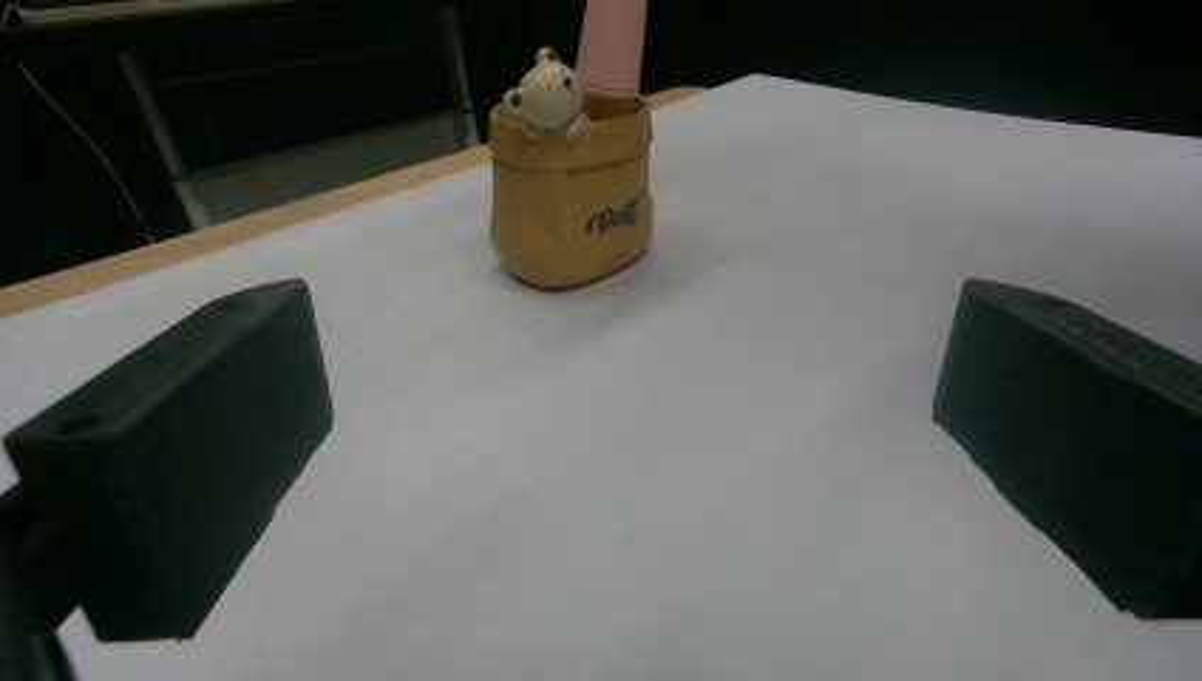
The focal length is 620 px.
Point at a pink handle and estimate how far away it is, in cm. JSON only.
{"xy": [610, 43], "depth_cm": 27.4}
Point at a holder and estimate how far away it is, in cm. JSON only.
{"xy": [571, 194], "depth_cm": 27.6}
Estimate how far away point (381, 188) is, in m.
0.466
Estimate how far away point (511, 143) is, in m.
0.272
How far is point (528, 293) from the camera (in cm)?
30.5
